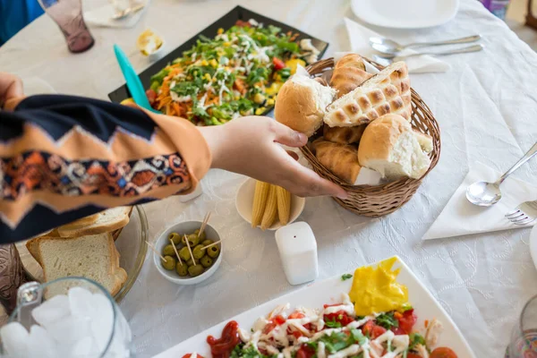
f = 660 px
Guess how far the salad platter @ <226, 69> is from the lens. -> approx. 1.031 metres
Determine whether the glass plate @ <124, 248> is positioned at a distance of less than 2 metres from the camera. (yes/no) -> yes
